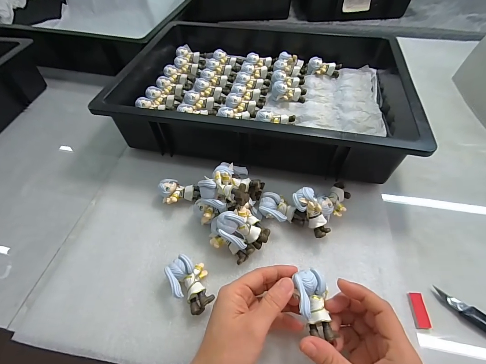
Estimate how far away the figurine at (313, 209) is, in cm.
30.3
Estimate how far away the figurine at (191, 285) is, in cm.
27.7
